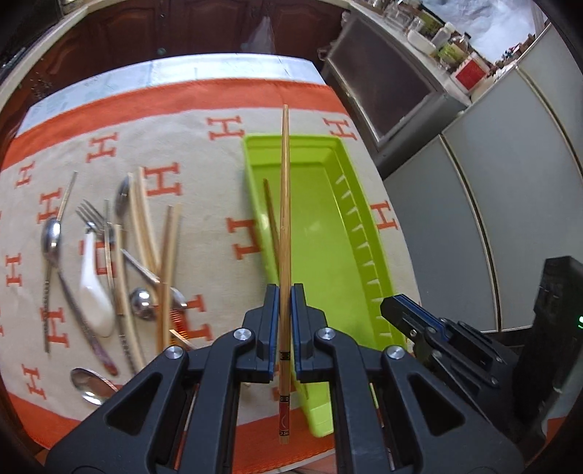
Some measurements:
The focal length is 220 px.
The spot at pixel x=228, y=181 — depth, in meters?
0.241 m
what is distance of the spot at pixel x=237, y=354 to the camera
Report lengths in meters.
0.071 m
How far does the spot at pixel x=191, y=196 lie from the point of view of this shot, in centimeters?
22.3 cm
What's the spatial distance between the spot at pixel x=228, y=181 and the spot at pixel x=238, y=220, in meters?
0.047 m
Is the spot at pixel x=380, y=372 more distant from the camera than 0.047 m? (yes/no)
yes
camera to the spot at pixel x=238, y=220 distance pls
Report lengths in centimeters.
23.0 cm
